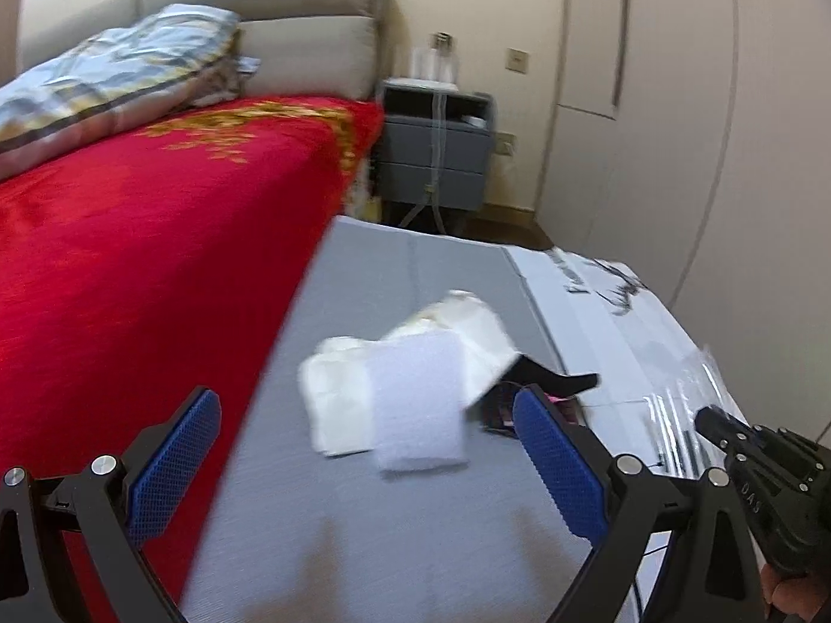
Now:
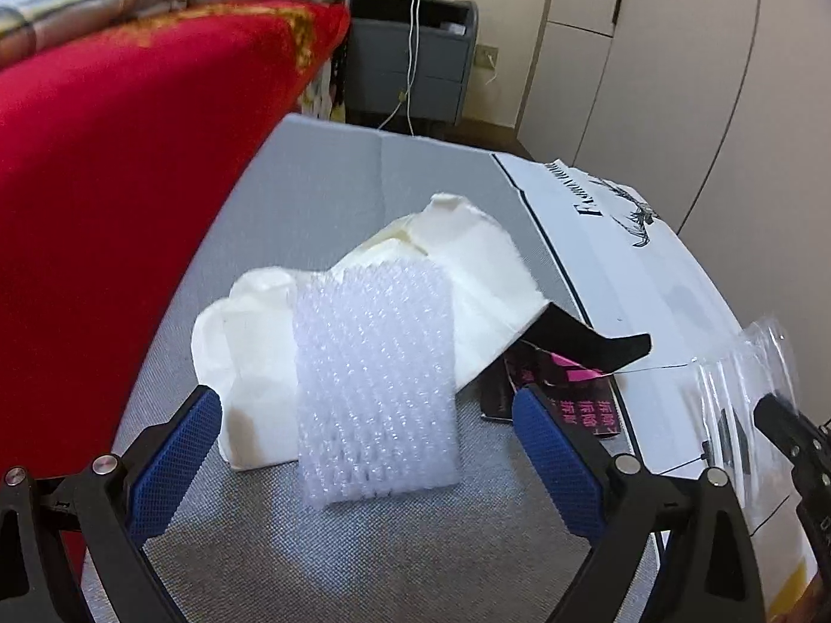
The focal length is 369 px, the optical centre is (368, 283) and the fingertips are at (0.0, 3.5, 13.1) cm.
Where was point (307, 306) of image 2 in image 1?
[374, 359]
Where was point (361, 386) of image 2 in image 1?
[407, 405]
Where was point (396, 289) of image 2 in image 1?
[428, 349]
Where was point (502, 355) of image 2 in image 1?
[495, 387]
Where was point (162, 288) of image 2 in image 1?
[258, 350]
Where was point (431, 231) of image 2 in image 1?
[449, 313]
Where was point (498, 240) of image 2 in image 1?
[489, 318]
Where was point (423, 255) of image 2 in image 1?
[445, 329]
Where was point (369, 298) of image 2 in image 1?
[411, 354]
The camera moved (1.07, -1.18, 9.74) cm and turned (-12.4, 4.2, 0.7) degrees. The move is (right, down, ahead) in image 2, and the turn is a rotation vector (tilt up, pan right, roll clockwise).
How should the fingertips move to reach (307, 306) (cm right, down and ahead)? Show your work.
Match in image 1: (374, 359)
Lens distortion: small
Corrected for the turn = (374, 359) rotated by (12.4, -4.2, -0.7) degrees = (347, 278)
Disparity in x = 347 − 307 = 40 px
Pixels from centre = 347 − 368 = -21 px
Depth = (focal length × move right − pixels from centre × move ahead) ÷ disparity = (369 × 1.07 − (-21) × 9.74) ÷ 40 = (394.83 − (-204.54)) ÷ 40 = 599.37 ÷ 40 = 15.0 cm
Right of the camera = (x − centre x) × depth ÷ focal length = (307 − 368) × 15.0 ÷ 369 = -2.5 cm
Down from the camera = (y − centre y) × depth ÷ focal length = (306 − 283) × 15.0 ÷ 369 = 0.9 cm
From the fingertips = (right, down, depth) − fingertips = (-2.5, 0.9, 15.0) − (0.0, 3.5, 13.1) = (-2.5, -2.6, 1.9) cm
Is that point where the fingertips would close? no
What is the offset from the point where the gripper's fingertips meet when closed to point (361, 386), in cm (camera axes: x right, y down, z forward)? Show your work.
Match in image 1: (407, 405)
Lens distortion: small
Corrected for the turn = (407, 405) rotated by (12.4, -4.2, -0.7) degrees = (380, 320)
Disparity in y = 320 − 386 = -66 px
Pixels from centre = 320 − 283 = 37 px
Depth = (focal length × move down − pixels from centre × move ahead) ÷ disparity = (369 × (-1.18) − 37 × 9.74) ÷ (-66) = (-435.42 − 360.38) ÷ (-66) = -795.8 ÷ (-66) = 12.1 cm
Right of the camera = (x − centre x) × depth ÷ focal length = (361 − 368) × 12.1 ÷ 369 = -0.2 cm
Down from the camera = (y − centre y) × depth ÷ focal length = (386 − 283) × 12.1 ÷ 369 = 3.4 cm
From the fingertips = (right, down, depth) − fingertips = (-0.2, 3.4, 12.1) − (0.0, 3.5, 13.1) = (-0.2, -0.1, -1.0) cm
Is that point where the fingertips would close? yes
